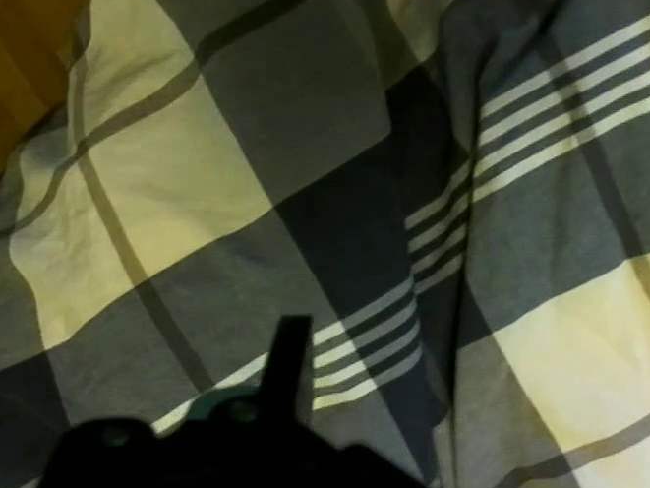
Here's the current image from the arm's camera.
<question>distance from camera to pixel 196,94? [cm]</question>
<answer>36 cm</answer>
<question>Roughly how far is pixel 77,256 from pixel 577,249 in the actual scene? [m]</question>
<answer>0.25 m</answer>
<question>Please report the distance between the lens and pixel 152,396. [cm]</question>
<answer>38 cm</answer>
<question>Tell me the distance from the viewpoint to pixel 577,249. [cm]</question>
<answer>32 cm</answer>
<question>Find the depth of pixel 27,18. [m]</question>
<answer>1.17 m</answer>
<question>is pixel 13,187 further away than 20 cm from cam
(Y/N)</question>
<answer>Y</answer>
